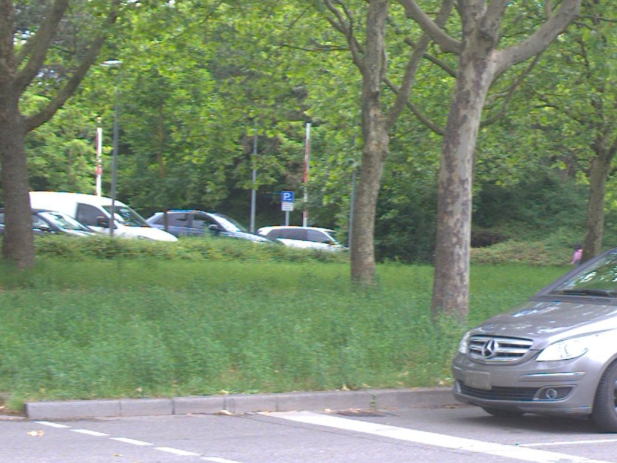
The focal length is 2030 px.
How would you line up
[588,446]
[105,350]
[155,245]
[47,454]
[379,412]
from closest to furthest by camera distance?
[47,454], [588,446], [379,412], [105,350], [155,245]

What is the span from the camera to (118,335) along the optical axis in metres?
19.7

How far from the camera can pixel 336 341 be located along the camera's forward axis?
65.7 feet

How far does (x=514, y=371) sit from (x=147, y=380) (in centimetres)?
324

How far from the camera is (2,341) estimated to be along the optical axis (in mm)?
17969

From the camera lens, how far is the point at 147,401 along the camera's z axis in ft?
55.1

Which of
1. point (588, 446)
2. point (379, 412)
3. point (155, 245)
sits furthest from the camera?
point (155, 245)

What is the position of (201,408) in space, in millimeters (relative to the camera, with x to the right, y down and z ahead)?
(-887, 1470, 16966)

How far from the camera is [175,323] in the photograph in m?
20.0

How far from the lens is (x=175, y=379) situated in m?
17.3

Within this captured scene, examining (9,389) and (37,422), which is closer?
(37,422)

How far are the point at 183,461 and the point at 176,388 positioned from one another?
3.55m

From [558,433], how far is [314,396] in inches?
94.3

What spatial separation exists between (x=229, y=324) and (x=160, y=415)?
3400mm

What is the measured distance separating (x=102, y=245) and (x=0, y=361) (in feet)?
86.5

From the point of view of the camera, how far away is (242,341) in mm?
19351

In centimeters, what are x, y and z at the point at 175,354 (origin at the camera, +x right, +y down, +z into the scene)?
(-113, 103, 1727)

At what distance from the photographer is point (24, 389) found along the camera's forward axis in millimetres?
17147

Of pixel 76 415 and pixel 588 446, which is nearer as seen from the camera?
pixel 588 446

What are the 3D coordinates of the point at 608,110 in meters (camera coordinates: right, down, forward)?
(7.21, -2.89, 48.52)

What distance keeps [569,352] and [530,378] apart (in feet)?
1.25

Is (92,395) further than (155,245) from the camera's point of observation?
No

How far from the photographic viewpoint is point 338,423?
16.7m
